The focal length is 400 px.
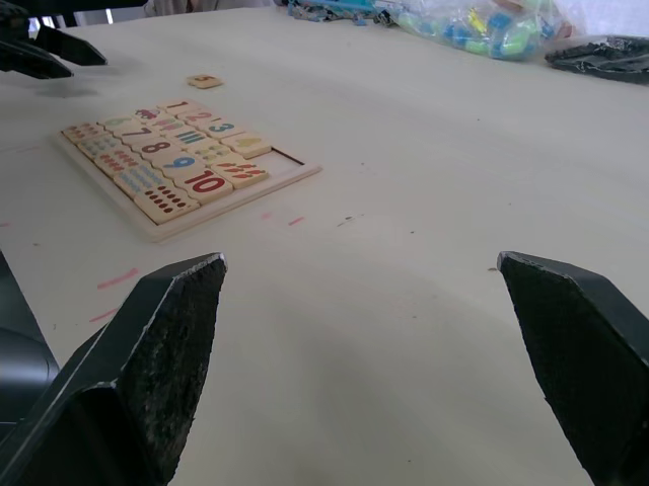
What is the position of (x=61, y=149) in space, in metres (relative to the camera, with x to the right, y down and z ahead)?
(-0.207, -0.074, 0.307)

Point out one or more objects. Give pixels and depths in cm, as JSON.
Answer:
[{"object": "board", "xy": [183, 161], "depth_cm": 28.5}, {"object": "tile", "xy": [203, 80], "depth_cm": 44.6}]

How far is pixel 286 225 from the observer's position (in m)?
0.231

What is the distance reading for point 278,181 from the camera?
0.269 m

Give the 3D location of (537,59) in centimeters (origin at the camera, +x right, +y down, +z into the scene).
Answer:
(28.5, -24.6, 51.9)

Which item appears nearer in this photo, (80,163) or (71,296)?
(71,296)

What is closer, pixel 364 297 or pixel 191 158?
pixel 364 297

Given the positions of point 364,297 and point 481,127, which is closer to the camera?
point 364,297

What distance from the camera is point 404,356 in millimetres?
160

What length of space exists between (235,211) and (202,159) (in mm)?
71

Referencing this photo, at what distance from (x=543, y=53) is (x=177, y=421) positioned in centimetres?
61.8

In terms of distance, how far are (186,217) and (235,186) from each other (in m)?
0.042

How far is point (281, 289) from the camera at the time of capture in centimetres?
19.0

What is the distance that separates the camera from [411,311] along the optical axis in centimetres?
18.0

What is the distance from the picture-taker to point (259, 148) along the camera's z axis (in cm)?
30.4

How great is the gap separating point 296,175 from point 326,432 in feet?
0.594

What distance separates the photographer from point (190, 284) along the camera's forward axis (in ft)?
0.256

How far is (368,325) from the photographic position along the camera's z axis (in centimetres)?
17.3
